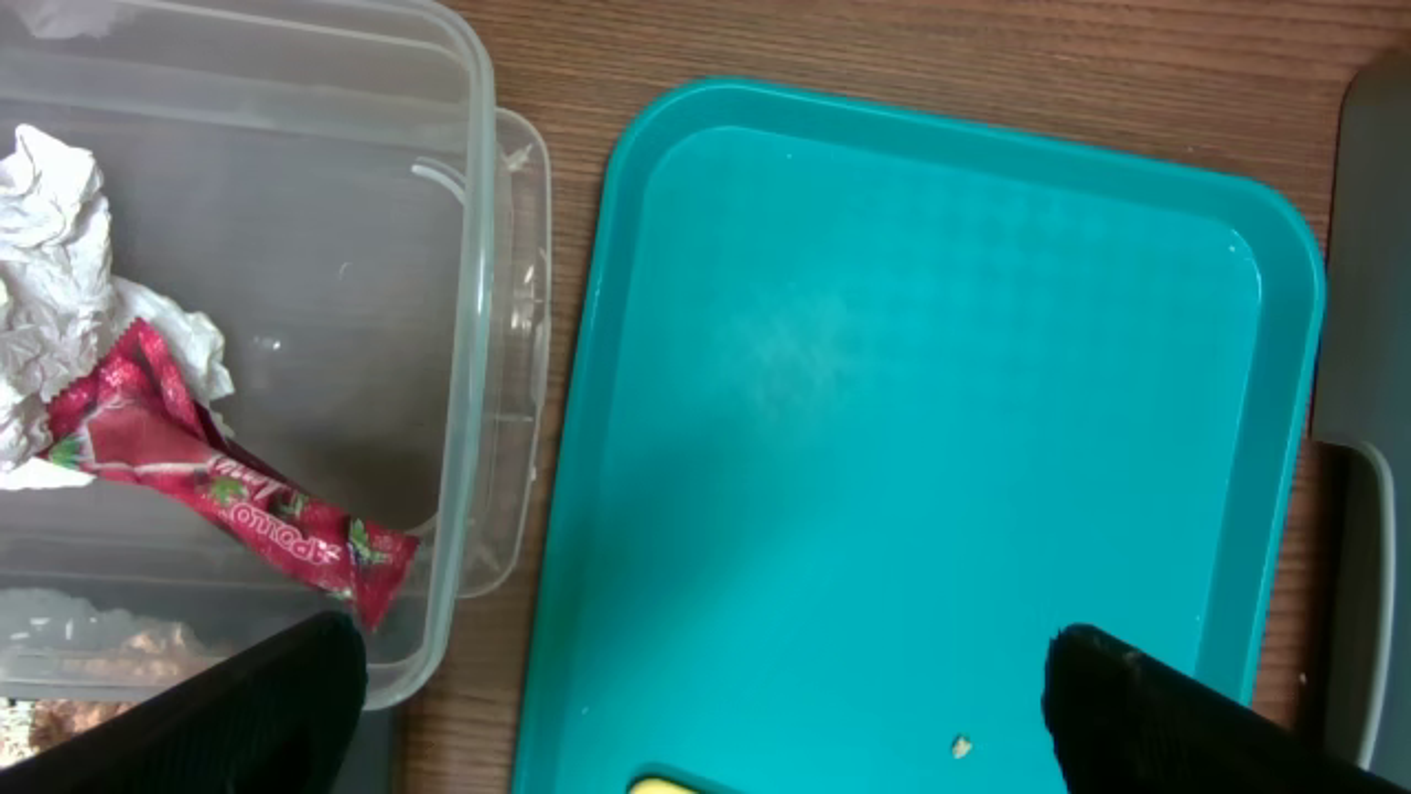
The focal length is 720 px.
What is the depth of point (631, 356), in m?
0.290
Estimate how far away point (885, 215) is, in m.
0.297
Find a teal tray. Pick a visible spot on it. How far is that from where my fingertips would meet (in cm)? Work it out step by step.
Where the fingertips would meet: pixel (700, 652), depth ≈ 9.5 cm
Teal tray: pixel (927, 398), depth ≈ 30.1 cm
Ahead = object depth − fingertip depth = 30.1 − 9.5 = 20.6 cm
Right of the fingertips ≈ 9.3 cm
Down from the fingertips ≈ -3.4 cm
Total distance = √(ahead² + right² + down²) = √(20.6² + 9.3² + (-3.4)²) = 22.9 cm
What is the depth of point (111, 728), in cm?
6.2
